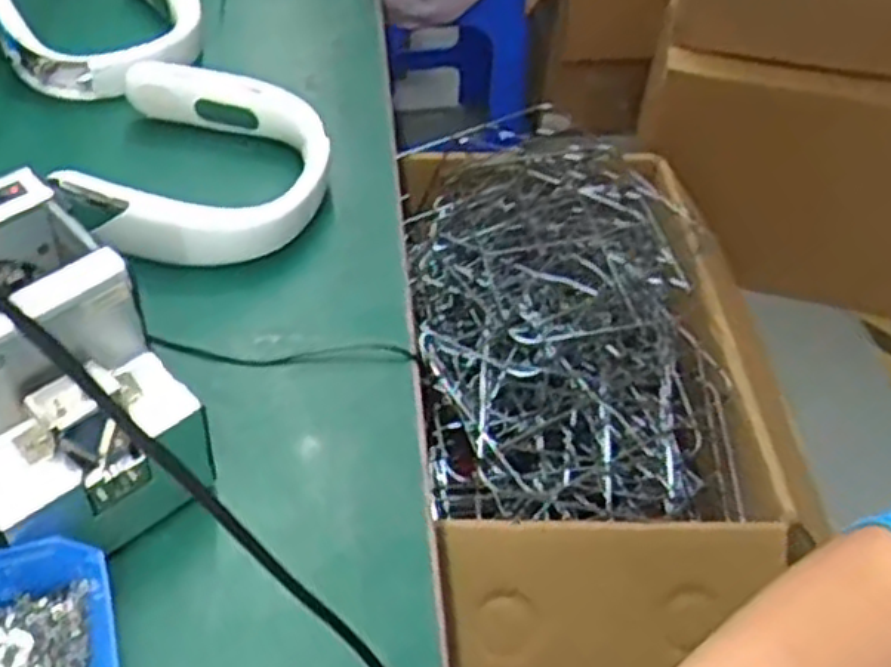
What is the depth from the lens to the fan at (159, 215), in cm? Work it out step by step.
Edges: (47, 175), (327, 175)
Real size across the line of sight ≈ 22.5 cm
Size in the image = 327 - 47 = 280 px
Focal length ≈ 950 px
Depth = focal length × real size / size in the image = 950 × 22.5 / 280 = 76.3 cm
